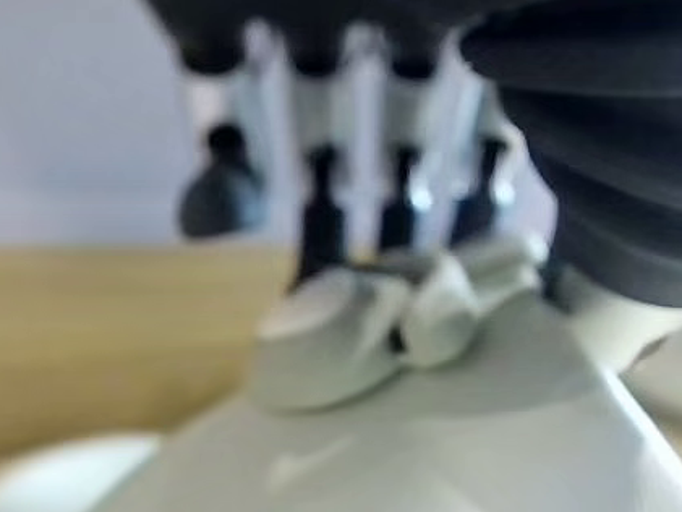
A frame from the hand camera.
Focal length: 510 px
The distance between the lens and pixel (634, 315) is 12.9 centimetres.
Seen from the camera, pixel (224, 164) lies at a depth of 16.4 centimetres.
In the real scene, pixel (598, 67) and pixel (543, 511) are separated by 9.2 centimetres, point to point.
The photo places pixel (543, 511) at a depth of 10.7 centimetres.
